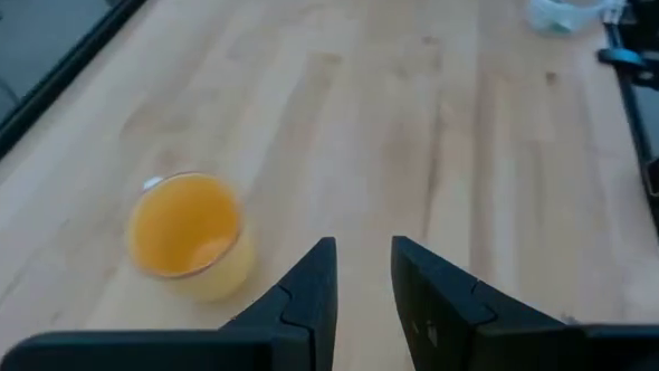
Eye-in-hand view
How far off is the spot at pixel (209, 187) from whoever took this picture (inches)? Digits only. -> 11.2
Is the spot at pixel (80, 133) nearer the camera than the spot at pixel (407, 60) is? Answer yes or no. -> yes
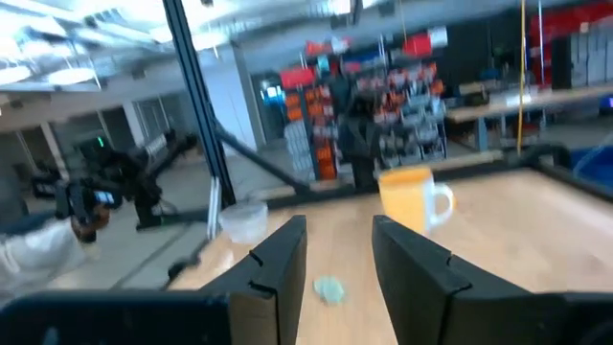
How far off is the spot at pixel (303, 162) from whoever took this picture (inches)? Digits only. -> 118.5
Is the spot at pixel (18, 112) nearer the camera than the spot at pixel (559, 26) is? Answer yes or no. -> no
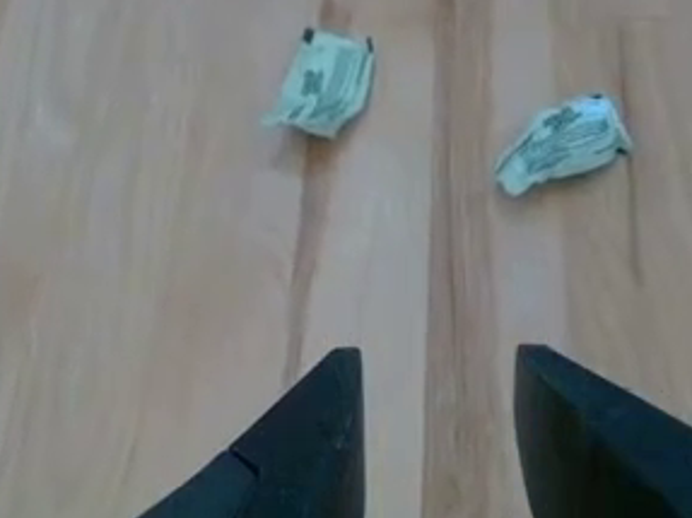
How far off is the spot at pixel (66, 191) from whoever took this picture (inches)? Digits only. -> 11.9
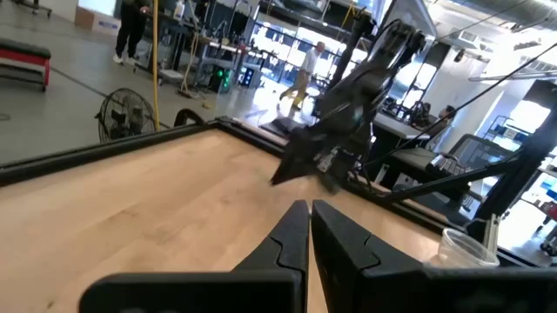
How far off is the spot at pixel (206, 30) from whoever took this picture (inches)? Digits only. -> 163.7
